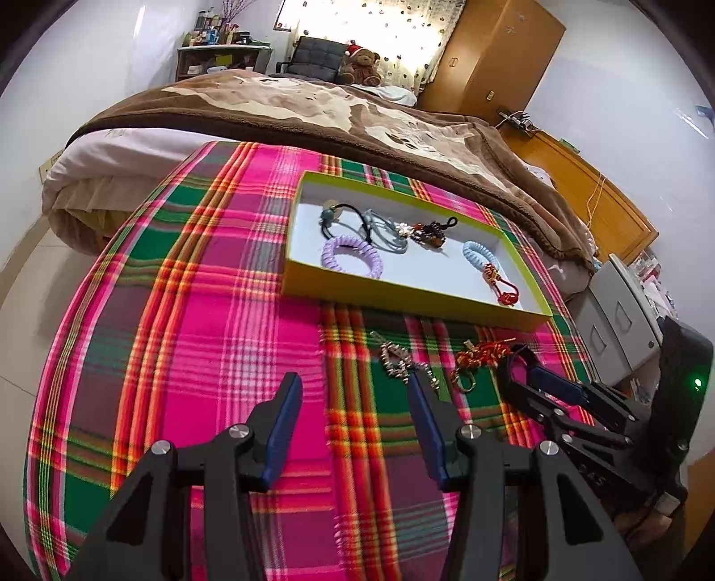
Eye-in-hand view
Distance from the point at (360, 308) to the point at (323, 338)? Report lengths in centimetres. 4.2 centimetres.
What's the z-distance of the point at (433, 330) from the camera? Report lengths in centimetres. 22.1 centimetres.
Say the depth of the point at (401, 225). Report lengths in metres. 0.274 metres.
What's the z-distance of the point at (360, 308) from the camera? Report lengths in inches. 8.3 inches.
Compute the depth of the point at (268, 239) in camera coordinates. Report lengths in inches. 8.9 inches.
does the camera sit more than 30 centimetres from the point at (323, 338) No.
